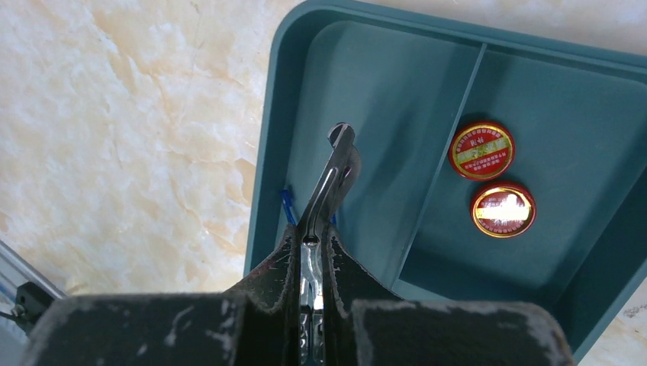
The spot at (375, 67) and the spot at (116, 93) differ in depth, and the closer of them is the spot at (375, 67).
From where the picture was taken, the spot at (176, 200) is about 22.1 cm away.
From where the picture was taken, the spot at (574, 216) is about 14.0 cm away.
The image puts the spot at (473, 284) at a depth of 16.3 cm.
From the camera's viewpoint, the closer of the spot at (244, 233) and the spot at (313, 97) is the spot at (313, 97).
